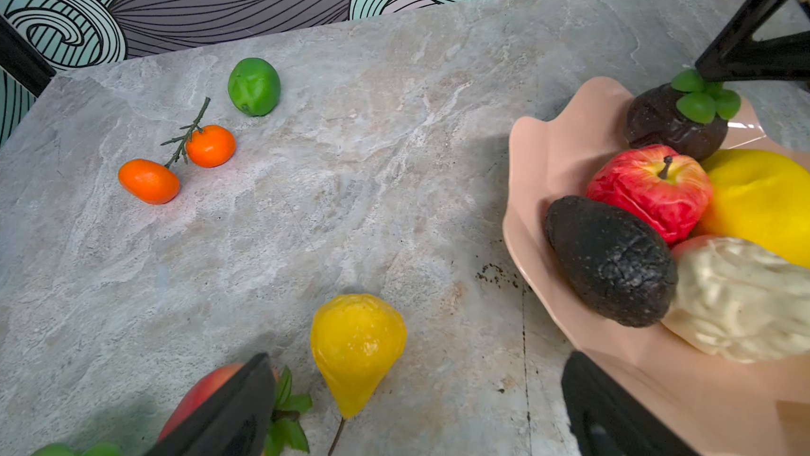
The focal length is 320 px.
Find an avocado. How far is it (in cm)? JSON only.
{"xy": [609, 260], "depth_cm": 17.3}
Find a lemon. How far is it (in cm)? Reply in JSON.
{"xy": [771, 204], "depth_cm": 19.2}
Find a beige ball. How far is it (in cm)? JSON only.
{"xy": [750, 303], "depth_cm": 15.5}
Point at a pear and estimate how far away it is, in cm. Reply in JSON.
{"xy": [358, 343], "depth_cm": 17.5}
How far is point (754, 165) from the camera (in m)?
0.21
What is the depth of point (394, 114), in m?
0.36
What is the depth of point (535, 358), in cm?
21.0
